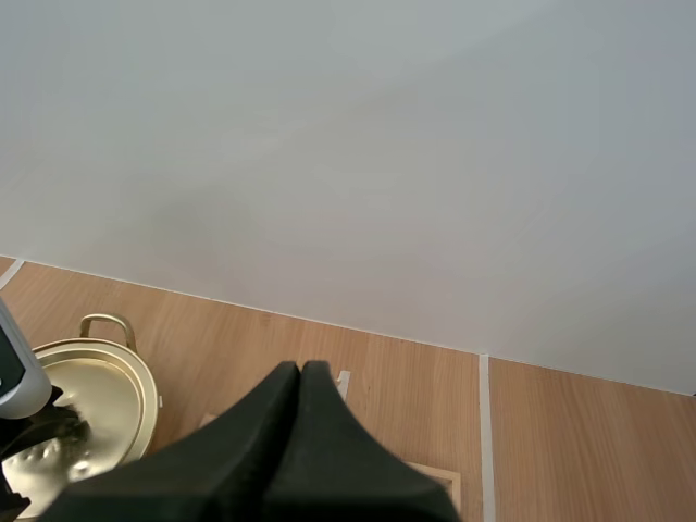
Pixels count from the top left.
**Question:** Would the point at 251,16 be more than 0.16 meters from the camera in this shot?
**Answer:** Yes

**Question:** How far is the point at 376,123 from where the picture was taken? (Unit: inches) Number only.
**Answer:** 12.4

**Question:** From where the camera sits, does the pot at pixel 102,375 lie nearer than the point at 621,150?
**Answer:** No

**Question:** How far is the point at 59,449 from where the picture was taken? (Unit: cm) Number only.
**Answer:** 34.6

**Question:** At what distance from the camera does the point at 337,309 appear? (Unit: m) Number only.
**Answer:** 0.508

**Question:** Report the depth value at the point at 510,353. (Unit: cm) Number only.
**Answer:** 51.2

